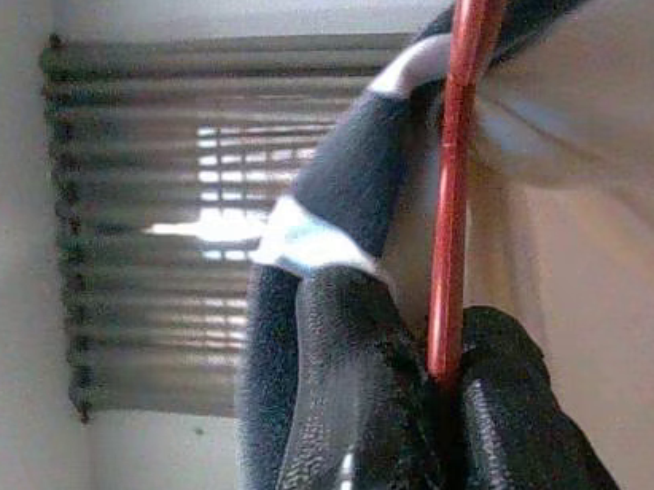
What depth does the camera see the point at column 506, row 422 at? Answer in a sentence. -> From where the picture was taken, the point at column 506, row 422 is about 2.5 in away.
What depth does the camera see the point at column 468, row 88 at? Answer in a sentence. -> From where the picture was taken, the point at column 468, row 88 is about 3.5 in away.
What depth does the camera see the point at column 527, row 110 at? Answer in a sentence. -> From where the picture was taken, the point at column 527, row 110 is about 4.4 in away.
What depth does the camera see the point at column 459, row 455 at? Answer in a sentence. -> From where the picture was taken, the point at column 459, row 455 is about 2.5 in away.
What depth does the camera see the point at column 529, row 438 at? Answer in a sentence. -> From where the picture was taken, the point at column 529, row 438 is about 2.4 in away.
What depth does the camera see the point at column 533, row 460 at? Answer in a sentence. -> From where the picture was taken, the point at column 533, row 460 is about 2.3 in away.
